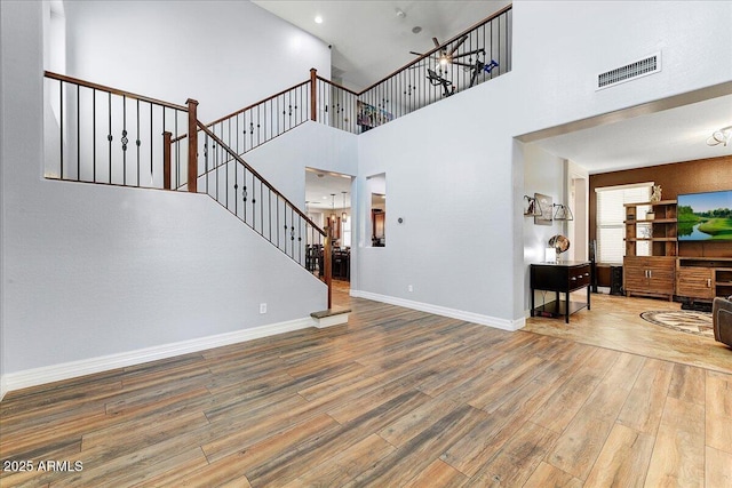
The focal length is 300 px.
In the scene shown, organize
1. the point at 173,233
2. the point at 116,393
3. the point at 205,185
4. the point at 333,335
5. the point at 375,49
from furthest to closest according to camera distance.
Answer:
the point at 375,49 > the point at 205,185 > the point at 333,335 > the point at 173,233 > the point at 116,393

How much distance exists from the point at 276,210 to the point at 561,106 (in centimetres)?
453

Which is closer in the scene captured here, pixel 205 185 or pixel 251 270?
pixel 251 270

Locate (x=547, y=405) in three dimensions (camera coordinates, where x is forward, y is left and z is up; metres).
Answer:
(2.29, -1.38, -1.23)

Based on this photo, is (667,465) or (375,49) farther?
(375,49)

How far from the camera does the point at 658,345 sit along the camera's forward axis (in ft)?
11.6

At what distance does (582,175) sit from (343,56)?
6516 mm

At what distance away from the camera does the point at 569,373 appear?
112 inches

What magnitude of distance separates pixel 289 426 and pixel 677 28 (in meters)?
4.77

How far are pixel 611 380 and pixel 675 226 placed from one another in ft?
18.7

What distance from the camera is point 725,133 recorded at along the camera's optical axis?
427 centimetres

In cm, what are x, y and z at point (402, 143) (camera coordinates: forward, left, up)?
(555, -67, 186)

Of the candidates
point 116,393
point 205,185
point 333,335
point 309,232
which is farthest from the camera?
point 309,232

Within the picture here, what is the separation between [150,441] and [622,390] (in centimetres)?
354

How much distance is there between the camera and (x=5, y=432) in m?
1.94

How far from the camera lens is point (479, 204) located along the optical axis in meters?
4.42

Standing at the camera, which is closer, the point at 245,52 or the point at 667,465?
the point at 667,465

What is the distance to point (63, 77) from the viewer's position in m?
2.73

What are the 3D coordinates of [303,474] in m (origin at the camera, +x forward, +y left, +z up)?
(1.60, 0.33, -1.23)

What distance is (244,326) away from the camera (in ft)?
12.1

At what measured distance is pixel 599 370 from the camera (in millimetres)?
2881

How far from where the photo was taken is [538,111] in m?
3.75

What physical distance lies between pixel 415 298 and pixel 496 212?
2.05 meters
